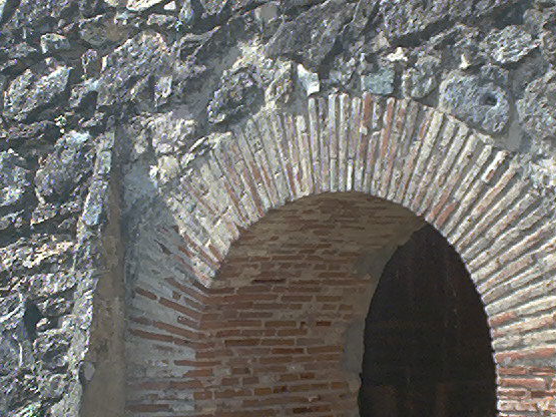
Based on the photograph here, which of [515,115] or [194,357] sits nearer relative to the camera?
[515,115]

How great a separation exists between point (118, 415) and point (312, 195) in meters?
1.34

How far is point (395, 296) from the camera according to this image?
632cm

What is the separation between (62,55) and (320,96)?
1.41 m

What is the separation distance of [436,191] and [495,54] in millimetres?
524

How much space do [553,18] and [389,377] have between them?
2504 millimetres

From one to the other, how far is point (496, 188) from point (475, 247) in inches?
8.7

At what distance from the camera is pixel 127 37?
550 centimetres

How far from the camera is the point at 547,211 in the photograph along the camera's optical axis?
425 cm

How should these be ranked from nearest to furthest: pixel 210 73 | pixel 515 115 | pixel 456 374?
pixel 515 115 → pixel 210 73 → pixel 456 374

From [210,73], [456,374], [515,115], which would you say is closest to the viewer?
[515,115]

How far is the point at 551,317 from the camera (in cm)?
424

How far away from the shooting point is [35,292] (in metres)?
5.55

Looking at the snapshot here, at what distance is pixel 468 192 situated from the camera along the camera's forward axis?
175 inches

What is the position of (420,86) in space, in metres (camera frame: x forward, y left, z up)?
(4.61, -0.52, 0.44)

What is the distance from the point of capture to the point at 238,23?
5.16m

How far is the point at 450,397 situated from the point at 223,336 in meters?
1.39

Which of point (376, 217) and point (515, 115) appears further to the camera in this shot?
point (376, 217)

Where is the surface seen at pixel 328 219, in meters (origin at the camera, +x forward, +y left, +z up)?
(5.21, -0.21, -0.04)

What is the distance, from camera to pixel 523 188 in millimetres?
4323

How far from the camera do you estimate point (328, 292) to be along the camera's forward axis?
5656 mm

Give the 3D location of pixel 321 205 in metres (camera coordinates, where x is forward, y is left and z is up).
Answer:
(5.07, -0.17, 0.01)
